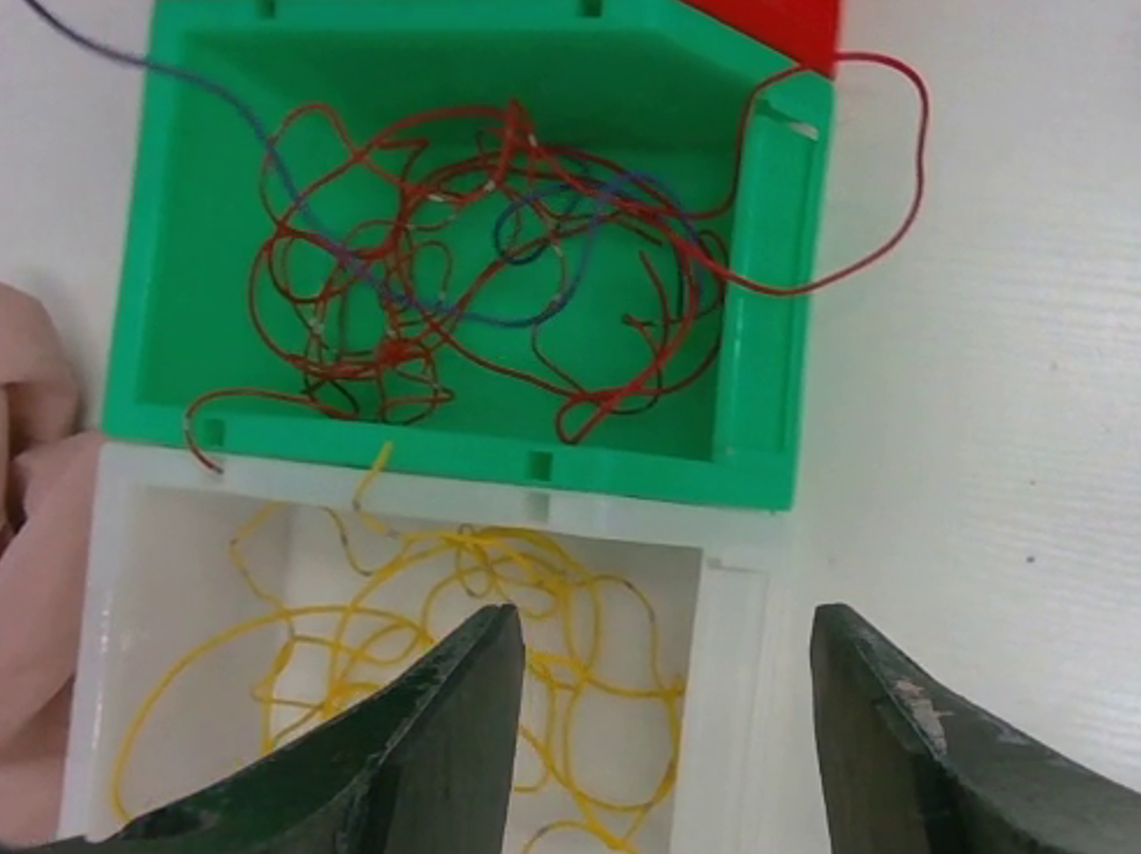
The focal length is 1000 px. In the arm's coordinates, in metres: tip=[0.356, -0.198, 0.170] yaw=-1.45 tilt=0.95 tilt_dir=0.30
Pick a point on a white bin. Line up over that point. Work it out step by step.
White bin: at (732, 639)
Where the gripper would land: (782, 590)
Error right in the picture: about -0.013 m
Error up in the picture: about -0.013 m
Picture right, in the arm's axes = (cos(yaw), sin(yaw)) = (cos(-1.45), sin(-1.45)) = (0.121, -0.993)
Picture up, in the arm's axes = (-sin(yaw), cos(yaw)) = (0.993, 0.121)
Move = error right * picture right + error up * picture up = -0.013 * (0.121, -0.993) + (-0.013) * (0.993, 0.121) = (-0.014, 0.011) m
New position = tip + move = (0.356, -0.198) + (-0.014, 0.011) = (0.342, -0.187) m
Distance to move = sqrt((-0.014)^2 + 0.011^2) = 0.018 m
Lined up before the move (within 0.02 m)? 0.018 < 0.02, so yes
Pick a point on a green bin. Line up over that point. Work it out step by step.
Green bin: at (764, 339)
Where the gripper would land: (782, 590)
Error right in the picture: about -0.003 m
Error up in the picture: about 0.068 m
Picture right, in the arm's axes = (cos(yaw), sin(yaw)) = (cos(-1.45), sin(-1.45)) = (0.121, -0.993)
Picture up, in the arm's axes = (-sin(yaw), cos(yaw)) = (0.993, 0.121)
Move = error right * picture right + error up * picture up = -0.003 * (0.121, -0.993) + 0.068 * (0.993, 0.121) = (0.067, 0.011) m
New position = tip + move = (0.356, -0.198) + (0.067, 0.011) = (0.423, -0.187) m
Distance to move = sqrt(0.067^2 + 0.011^2) = 0.068 m
Lined up before the move (within 0.02 m)? 0.068 >= 0.02, so no
